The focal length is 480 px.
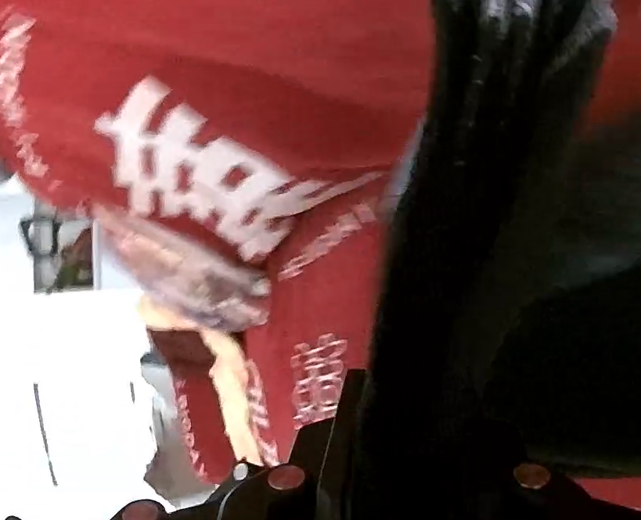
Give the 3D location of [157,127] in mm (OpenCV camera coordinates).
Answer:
(-171, -133, 465)

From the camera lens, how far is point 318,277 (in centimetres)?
63.6

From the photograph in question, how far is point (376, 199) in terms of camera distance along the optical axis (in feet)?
1.680

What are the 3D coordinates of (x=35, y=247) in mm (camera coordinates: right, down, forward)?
(-987, -42, 1449)

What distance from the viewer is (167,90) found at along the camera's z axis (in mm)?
402

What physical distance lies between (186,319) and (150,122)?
22.60 inches

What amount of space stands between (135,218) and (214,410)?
1.794ft

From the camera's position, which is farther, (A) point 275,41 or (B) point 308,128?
(B) point 308,128

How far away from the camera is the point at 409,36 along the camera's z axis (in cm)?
26.3

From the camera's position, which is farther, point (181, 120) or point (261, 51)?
point (181, 120)

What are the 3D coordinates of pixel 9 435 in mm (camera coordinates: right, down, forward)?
(-2617, 1384, 3156)

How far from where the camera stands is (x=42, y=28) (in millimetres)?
343

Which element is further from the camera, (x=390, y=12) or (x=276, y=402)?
(x=276, y=402)

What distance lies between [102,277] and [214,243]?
2.324 m

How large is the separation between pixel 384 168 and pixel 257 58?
0.221 metres

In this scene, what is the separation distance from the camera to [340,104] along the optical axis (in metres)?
0.369

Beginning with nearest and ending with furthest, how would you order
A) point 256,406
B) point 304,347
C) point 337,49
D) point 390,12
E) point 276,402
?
1. point 390,12
2. point 337,49
3. point 304,347
4. point 276,402
5. point 256,406

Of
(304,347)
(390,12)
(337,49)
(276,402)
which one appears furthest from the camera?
(276,402)

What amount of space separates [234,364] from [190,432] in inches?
9.68

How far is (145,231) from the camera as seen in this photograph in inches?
29.62

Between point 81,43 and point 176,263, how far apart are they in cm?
46.2

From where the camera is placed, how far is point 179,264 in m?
0.780

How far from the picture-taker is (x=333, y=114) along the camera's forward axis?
0.384 m
